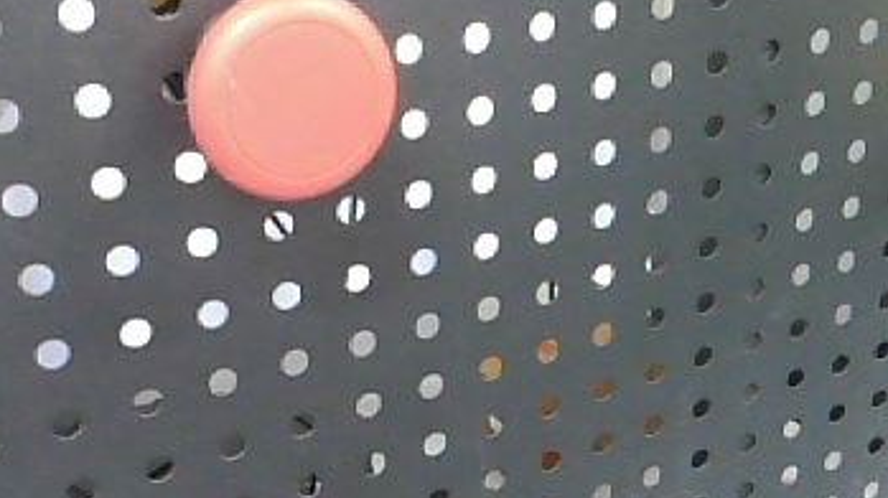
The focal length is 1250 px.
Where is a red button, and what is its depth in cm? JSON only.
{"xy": [293, 77], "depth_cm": 22.3}
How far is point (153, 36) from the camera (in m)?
0.232
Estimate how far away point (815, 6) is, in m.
0.302
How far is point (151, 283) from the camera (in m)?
0.247
